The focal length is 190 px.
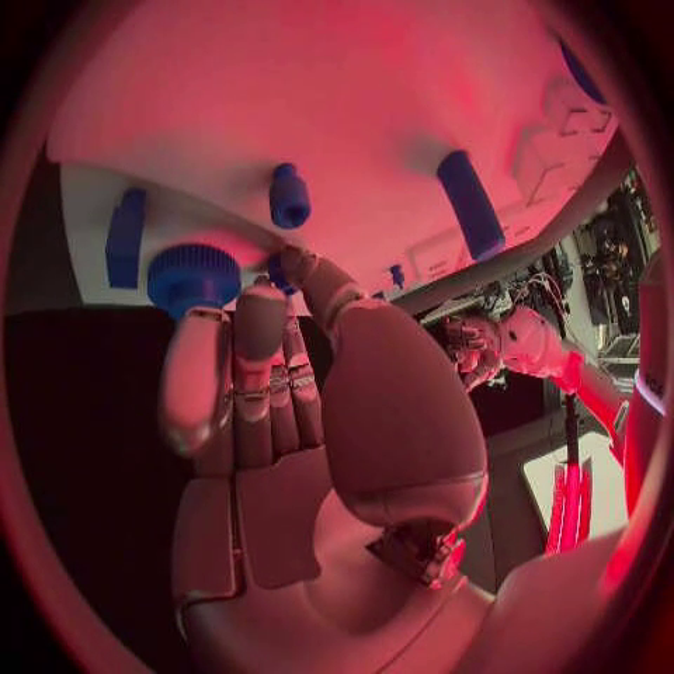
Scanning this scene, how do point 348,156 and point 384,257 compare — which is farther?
point 384,257

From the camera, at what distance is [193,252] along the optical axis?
0.073 metres

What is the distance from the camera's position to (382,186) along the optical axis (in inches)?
2.86

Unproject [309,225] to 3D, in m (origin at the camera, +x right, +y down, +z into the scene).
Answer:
(-0.012, -0.045, 0.089)

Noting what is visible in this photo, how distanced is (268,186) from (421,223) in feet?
0.342

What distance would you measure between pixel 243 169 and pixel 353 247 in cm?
9.2

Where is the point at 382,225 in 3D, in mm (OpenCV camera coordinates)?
(31, -55, 107)

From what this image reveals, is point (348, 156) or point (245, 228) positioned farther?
point (245, 228)

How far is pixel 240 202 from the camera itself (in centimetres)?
6.1

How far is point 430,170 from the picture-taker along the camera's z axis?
0.215ft

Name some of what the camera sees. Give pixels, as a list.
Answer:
- round blue knob (194,273)

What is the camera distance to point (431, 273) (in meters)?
0.222

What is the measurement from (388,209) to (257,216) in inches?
2.66

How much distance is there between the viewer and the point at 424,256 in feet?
0.547

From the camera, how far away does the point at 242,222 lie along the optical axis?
0.072 metres

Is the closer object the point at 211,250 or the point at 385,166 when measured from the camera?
the point at 385,166

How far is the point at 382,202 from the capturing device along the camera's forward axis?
8.4 cm

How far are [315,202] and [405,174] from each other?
4.1 cm
